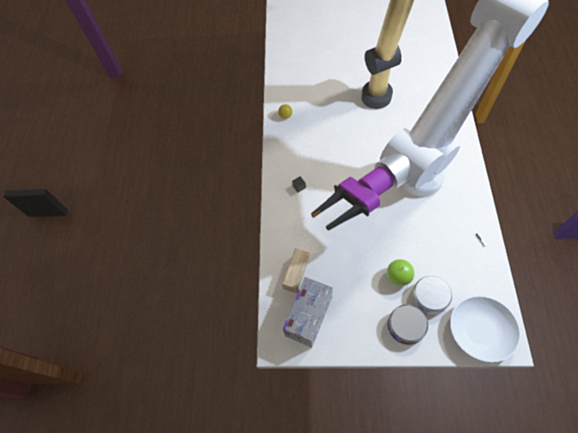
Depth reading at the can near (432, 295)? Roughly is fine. 103 centimeters.
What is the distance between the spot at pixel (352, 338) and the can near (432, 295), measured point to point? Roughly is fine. 21 centimeters.
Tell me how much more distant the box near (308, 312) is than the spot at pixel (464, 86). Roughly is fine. 14 centimeters.
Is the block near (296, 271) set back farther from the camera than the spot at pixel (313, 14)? No.
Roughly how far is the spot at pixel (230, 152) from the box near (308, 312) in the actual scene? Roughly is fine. 161 centimeters.
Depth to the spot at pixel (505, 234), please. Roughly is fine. 214 centimeters.
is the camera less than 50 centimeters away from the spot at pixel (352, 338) No.
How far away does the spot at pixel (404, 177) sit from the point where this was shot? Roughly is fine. 89 centimeters.
